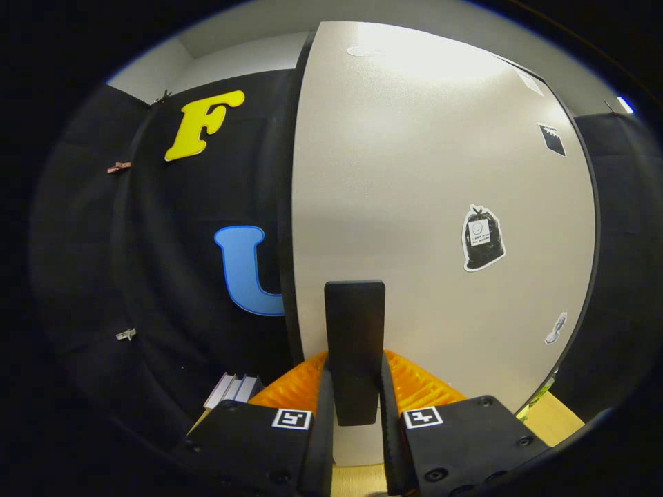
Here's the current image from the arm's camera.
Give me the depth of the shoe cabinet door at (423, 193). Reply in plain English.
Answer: Somewhere near 144 millimetres.
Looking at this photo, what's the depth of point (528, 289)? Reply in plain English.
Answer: Maybe 149 millimetres.
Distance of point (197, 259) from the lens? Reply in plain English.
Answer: 627 millimetres, roughly.
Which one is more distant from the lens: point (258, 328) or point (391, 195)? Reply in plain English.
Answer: I think point (258, 328).
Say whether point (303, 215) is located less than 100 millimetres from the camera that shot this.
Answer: No
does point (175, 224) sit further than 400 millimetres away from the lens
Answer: Yes
